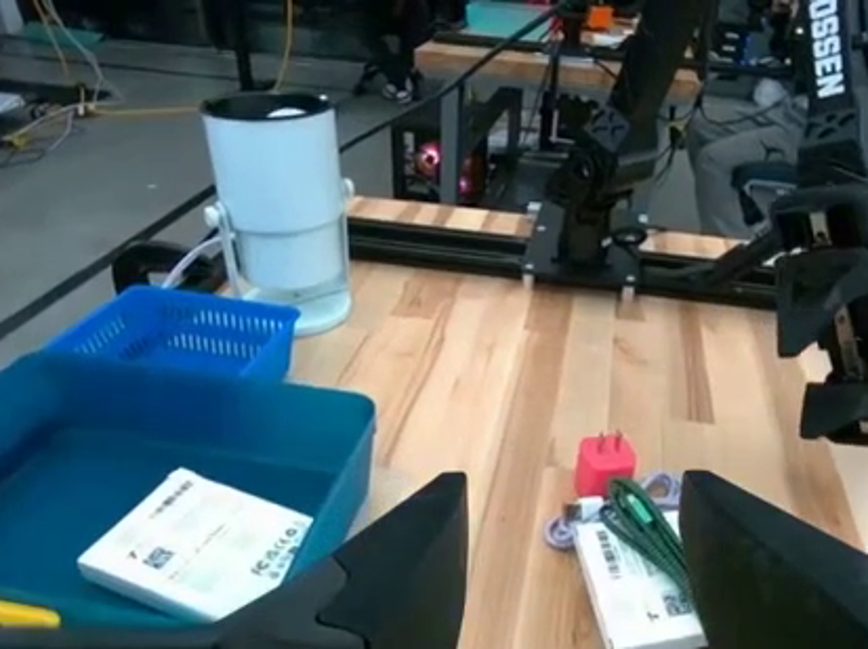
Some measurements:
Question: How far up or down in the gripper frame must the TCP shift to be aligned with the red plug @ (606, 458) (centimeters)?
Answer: 14.7 centimeters down

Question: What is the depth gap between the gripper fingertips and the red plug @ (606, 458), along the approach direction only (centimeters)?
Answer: 31.5 centimeters

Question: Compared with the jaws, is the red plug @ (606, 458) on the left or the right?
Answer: right

